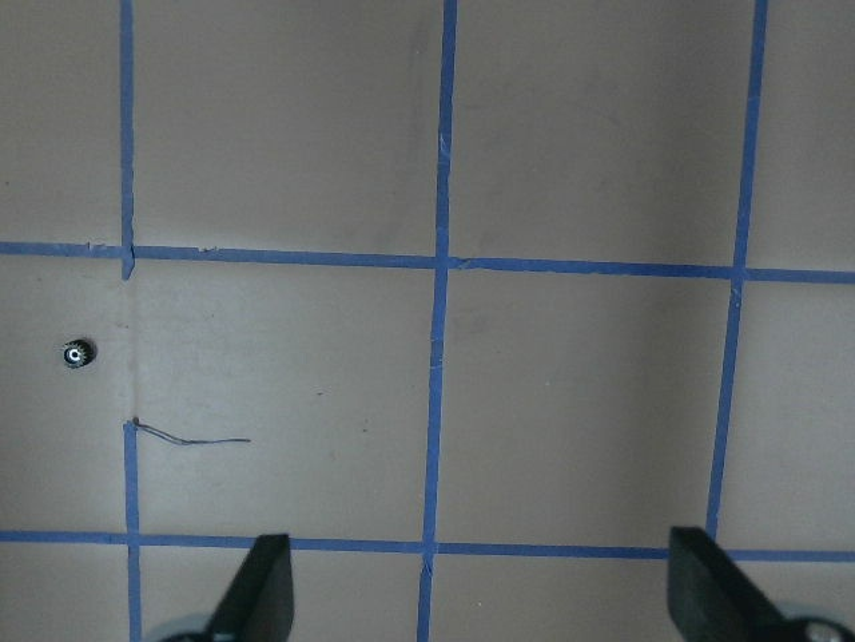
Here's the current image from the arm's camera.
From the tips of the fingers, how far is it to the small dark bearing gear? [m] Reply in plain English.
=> 0.441 m.
